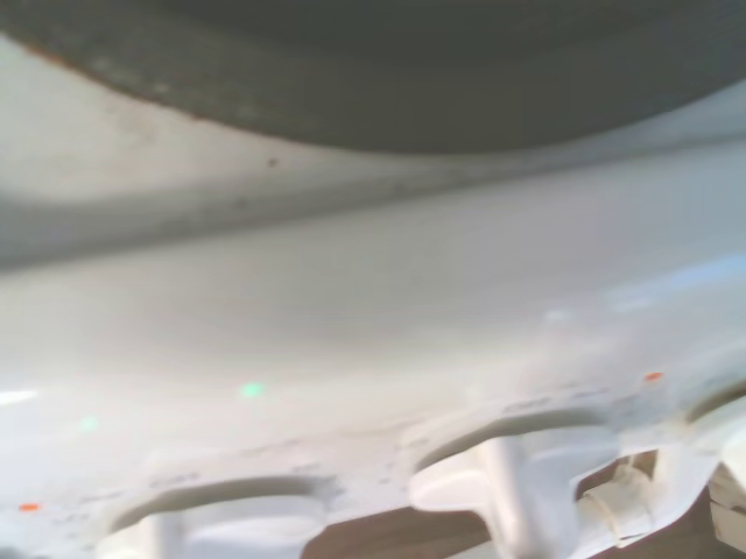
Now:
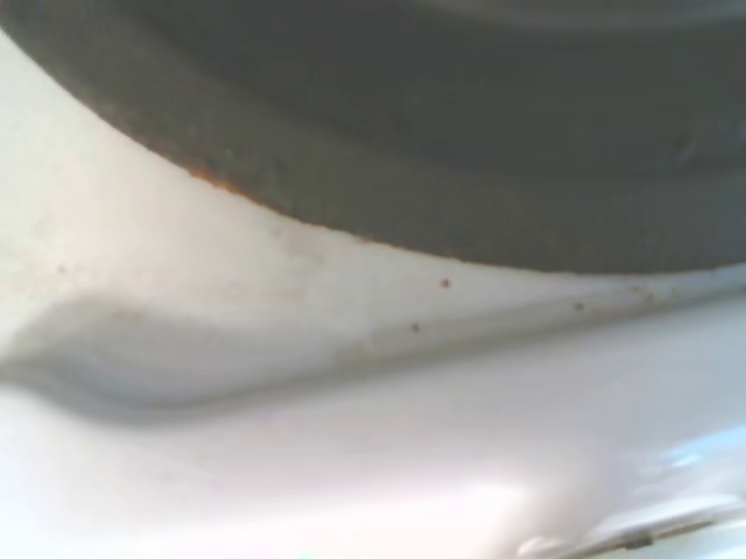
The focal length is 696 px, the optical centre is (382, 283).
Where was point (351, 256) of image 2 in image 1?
[182, 134]
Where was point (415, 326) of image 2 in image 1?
[242, 200]
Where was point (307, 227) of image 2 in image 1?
[139, 105]
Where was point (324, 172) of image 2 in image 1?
[151, 50]
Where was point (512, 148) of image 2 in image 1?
[332, 32]
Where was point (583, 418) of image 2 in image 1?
[383, 278]
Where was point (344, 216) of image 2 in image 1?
[172, 93]
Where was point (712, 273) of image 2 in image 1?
[526, 157]
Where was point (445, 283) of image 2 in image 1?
[272, 162]
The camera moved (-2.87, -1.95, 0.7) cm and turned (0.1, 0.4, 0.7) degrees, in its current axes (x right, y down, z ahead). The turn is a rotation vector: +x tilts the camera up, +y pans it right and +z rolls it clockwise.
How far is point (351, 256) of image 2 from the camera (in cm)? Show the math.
Same point in image 1: (182, 134)
Lens distortion: small
Without the rotation = (182, 134) rotated by (-0.1, -0.4, -0.7) degrees = (175, 137)
Shift in x = 175 - 351 = -176 px
Pixels from centre = 175 - 382 = -207 px
Depth = (focal length * move right - pixels from centre * move ahead) / shift = (696 * (-2.87) - (-207) * 0.7) / (-176) = (-1997.52 - (-144.9)) / (-176) = -1852.62 / (-176) = 10.5 cm
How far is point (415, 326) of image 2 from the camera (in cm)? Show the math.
Same point in image 1: (242, 200)
Lens distortion: small
Without the rotation = (242, 200) rotated by (-0.1, -0.4, -0.7) degrees = (236, 203)
Shift in x = 236 - 415 = -179 px
Pixels from centre = 236 - 382 = -146 px
Depth = (focal length * move right - pixels from centre * move ahead) / shift = (696 * (-2.87) - (-146) * 0.7) / (-179) = (-1997.52 - (-102.2)) / (-179) = -1895.32 / (-179) = 10.6 cm
